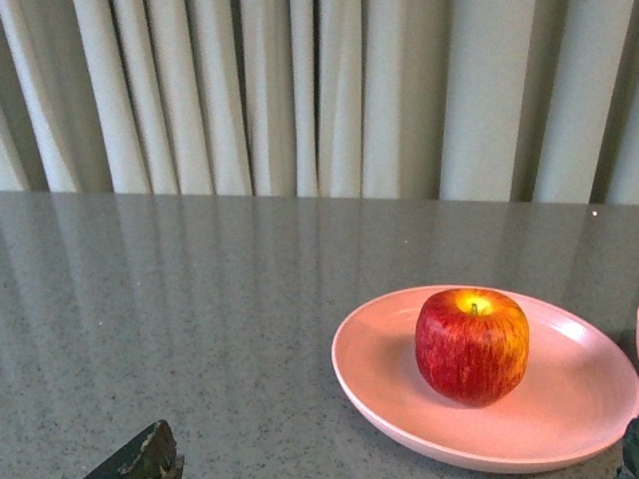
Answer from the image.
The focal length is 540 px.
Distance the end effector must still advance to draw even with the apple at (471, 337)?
Around 0.178m.
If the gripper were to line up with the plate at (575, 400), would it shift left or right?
Right.
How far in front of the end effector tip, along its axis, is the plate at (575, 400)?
Around 0.192m.
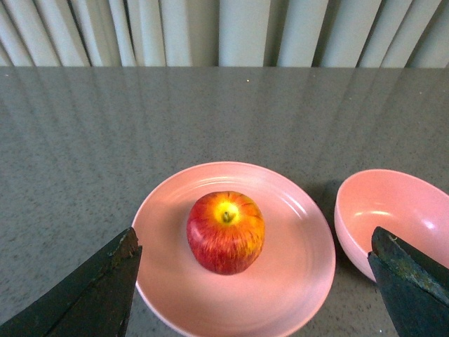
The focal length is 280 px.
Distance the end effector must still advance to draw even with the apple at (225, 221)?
Around 0.101m.
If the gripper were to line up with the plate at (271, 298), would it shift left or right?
Right.
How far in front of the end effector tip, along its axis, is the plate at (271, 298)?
Around 0.082m.
